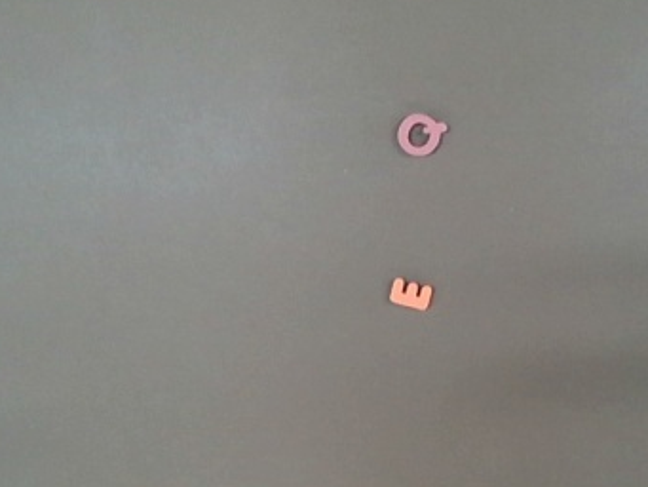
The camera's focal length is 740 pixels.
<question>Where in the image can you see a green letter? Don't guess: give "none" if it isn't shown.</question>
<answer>none</answer>
<question>Locate the orange letter with one point. Don't guess: give "none" if it isn't shown.</question>
<answer>(x=413, y=293)</answer>
